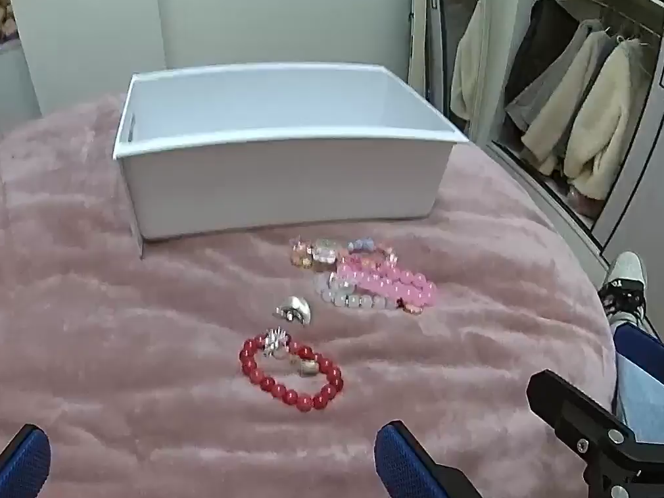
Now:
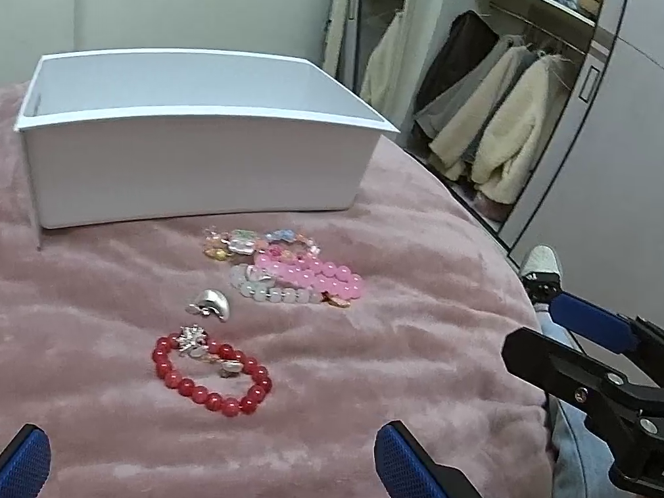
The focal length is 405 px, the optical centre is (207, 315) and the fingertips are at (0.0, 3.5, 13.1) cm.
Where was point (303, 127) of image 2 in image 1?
[380, 144]
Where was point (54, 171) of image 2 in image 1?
[153, 189]
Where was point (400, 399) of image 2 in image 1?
[460, 403]
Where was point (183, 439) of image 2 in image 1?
[260, 429]
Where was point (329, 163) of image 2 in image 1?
[406, 175]
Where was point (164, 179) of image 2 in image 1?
[255, 195]
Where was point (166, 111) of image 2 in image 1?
[253, 135]
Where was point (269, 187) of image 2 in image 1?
[351, 198]
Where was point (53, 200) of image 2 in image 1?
[153, 214]
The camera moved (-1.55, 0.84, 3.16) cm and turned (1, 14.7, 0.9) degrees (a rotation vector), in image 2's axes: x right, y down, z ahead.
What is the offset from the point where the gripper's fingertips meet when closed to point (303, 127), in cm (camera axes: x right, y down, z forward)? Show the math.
Same point in image 1: (380, 144)
Lens distortion: too large to triangulate
Estimated depth ≈ 27.0 cm
Right of the camera ≈ 7.1 cm
Down from the camera ≈ -13.8 cm
From the fingertips = (right, down, depth) - fingertips = (7.1, -13.8, 27.0) - (0.0, 3.5, 13.1) = (7.1, -17.3, 13.9) cm
Between the fingers? no
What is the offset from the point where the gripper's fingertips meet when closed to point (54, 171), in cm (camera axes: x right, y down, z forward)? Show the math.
Same point in image 1: (153, 189)
Lens distortion: too large to triangulate
Estimated depth ≈ 25.6 cm
Right of the camera ≈ -10.7 cm
Down from the camera ≈ -10.0 cm
From the fingertips = (right, down, depth) - fingertips = (-10.7, -10.0, 25.6) - (0.0, 3.5, 13.1) = (-10.7, -13.5, 12.5) cm
Between the fingers? no
